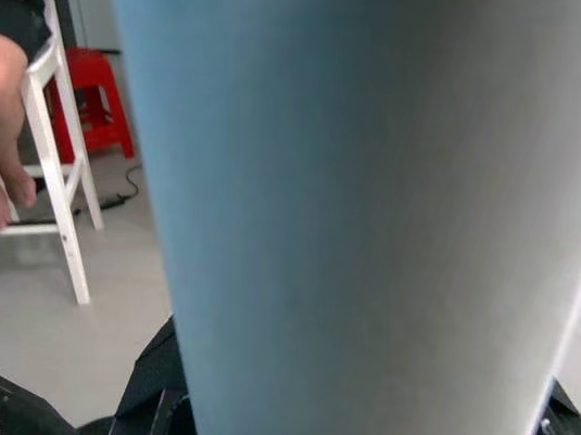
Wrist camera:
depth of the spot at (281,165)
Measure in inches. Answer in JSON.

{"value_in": 1.7}

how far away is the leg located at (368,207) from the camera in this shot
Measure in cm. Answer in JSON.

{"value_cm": 4.3}

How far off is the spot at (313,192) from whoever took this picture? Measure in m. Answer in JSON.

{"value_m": 0.043}

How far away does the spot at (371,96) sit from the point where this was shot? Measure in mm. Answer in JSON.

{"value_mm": 39}

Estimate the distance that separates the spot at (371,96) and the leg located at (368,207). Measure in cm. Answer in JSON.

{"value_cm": 1.1}

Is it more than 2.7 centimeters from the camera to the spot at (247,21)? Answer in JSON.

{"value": true}

